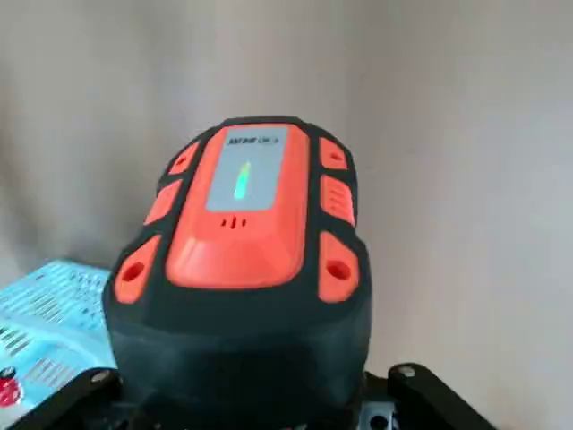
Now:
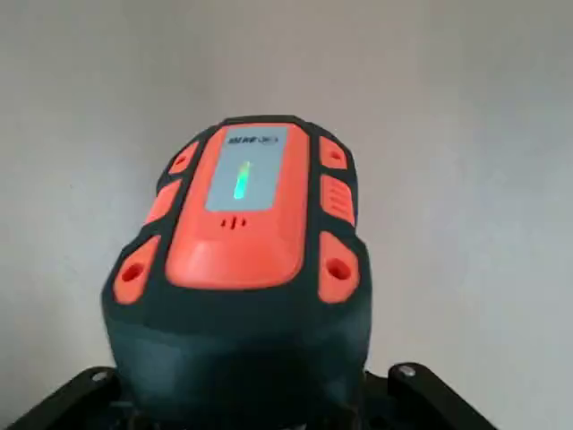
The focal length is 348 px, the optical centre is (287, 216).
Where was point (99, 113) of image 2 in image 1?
[312, 26]
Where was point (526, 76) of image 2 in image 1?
out of view
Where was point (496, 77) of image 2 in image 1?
out of view
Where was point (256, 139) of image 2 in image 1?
moved
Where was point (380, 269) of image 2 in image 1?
[527, 182]
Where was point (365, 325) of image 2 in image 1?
on the gripper
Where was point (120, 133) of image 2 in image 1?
[326, 45]
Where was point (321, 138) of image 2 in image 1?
on the gripper
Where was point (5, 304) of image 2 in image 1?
hidden
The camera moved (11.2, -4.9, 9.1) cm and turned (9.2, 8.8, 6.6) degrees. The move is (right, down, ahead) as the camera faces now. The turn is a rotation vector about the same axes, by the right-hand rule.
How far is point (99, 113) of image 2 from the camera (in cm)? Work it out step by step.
In image 1: (312, 26)
Lens distortion: small
Without the rotation = (312, 26) rotated by (-9.2, -8.8, -6.6) degrees = (241, 94)
Disparity in x = 241 - 99 = 142 px
Pixels from centre = 241 - 287 = -46 px
Depth = (focal length * move right - pixels from centre * move ahead) / disparity = (348 * 11.2 - (-46) * 9.1) / 142 = (3897.6 - (-418.6)) / 142 = 4316.2 / 142 = 30.4 cm
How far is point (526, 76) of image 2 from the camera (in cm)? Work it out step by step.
In image 1: out of view, so can't triangulate
Depth by eye ~ 25.4 cm
